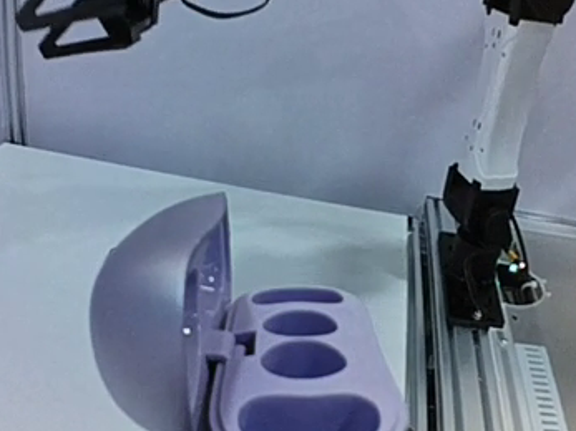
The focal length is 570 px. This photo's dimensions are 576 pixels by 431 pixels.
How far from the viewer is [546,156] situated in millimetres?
820

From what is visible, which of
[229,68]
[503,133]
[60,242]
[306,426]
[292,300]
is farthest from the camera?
[229,68]

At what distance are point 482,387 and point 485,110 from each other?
0.293 m

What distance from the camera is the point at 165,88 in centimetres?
87.5

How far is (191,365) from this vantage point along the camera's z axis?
0.262 ft

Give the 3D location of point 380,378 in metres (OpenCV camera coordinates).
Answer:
(0.014, 0.024, 0.081)

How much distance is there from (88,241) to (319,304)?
651 mm

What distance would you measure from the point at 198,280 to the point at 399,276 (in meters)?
0.634

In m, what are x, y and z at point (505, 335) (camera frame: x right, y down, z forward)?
(0.248, 0.142, 0.610)

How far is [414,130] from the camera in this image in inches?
33.01

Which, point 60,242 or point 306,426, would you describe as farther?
point 60,242

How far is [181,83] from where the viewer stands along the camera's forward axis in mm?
867

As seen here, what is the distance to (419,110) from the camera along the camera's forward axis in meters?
0.821

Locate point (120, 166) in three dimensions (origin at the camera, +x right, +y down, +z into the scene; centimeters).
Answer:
(-27.2, -7.6, 88.8)

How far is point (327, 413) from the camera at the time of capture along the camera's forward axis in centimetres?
7.7

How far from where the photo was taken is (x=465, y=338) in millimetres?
601

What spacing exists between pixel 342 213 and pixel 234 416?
75.7cm

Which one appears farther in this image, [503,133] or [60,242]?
[60,242]

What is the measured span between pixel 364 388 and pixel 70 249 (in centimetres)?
66.2

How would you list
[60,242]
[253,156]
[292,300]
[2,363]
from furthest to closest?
[253,156], [60,242], [2,363], [292,300]

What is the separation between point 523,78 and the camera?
21.39 inches

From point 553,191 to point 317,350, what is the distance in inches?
34.18

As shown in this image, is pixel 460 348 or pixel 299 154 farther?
pixel 299 154
